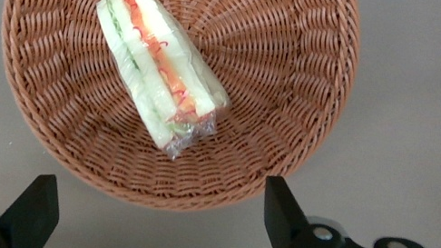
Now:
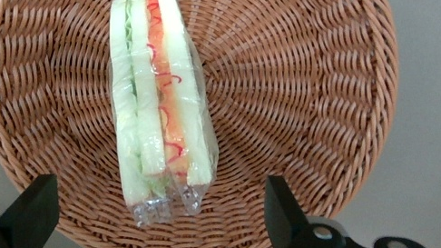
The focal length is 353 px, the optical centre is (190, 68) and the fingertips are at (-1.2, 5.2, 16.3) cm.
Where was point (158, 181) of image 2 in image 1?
[176, 122]
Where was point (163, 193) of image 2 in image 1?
[183, 129]
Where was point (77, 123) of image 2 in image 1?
[111, 116]
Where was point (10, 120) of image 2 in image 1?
[58, 131]
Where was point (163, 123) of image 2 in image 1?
[165, 79]
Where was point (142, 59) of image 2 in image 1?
[133, 40]
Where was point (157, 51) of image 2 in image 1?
[142, 29]
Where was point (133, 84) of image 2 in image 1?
[133, 60]
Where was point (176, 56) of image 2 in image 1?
[158, 27]
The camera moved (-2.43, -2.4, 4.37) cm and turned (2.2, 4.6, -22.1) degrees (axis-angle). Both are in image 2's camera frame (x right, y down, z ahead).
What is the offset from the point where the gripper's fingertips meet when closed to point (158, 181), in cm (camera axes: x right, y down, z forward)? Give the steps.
Match in image 1: (176, 122)
Lens distortion: small
Without the rotation = (176, 122) rotated by (-2.2, -4.6, 22.1) degrees = (126, 121)
Shift in y = 121 - 181 = -60 px
Pixels from centre = 121 - 68 = 53 px
Depth = (focal length · move down - pixels from centre · move ahead) / shift = (353 · (-2.4) - 53 · 4.37) / (-60) = (-847.2 - 231.61) / (-60) = -1078.81 / (-60) = 18.0 cm
Right of the camera = (x - centre x) · depth / focal length = (158 - 190) · 18.0 / 353 = -1.6 cm
Down from the camera = (y - centre y) · depth / focal length = (181 - 68) · 18.0 / 353 = 5.8 cm
From the fingertips = (right, down, depth) - fingertips = (-1.6, 5.8, 18.0) - (-1.2, 5.2, 16.3) = (-0.4, 0.6, 1.7) cm
Between the fingers? no
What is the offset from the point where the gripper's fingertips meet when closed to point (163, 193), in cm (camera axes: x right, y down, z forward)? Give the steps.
Match in image 1: (183, 129)
Lens distortion: small
Without the rotation = (183, 129) rotated by (-2.2, -4.6, 22.1) degrees = (130, 131)
Shift in y = 131 - 193 = -62 px
Pixels from centre = 131 - 68 = 63 px
Depth = (focal length · move down - pixels from centre · move ahead) / shift = (353 · (-2.4) - 63 · 4.37) / (-62) = (-847.2 - 275.31) / (-62) = -1122.51 / (-62) = 18.1 cm
Right of the camera = (x - centre x) · depth / focal length = (163 - 190) · 18.1 / 353 = -1.4 cm
Down from the camera = (y - centre y) · depth / focal length = (193 - 68) · 18.1 / 353 = 6.4 cm
From the fingertips = (right, down, depth) - fingertips = (-1.4, 6.4, 18.1) - (-1.2, 5.2, 16.3) = (-0.2, 1.2, 1.8) cm
Between the fingers? no
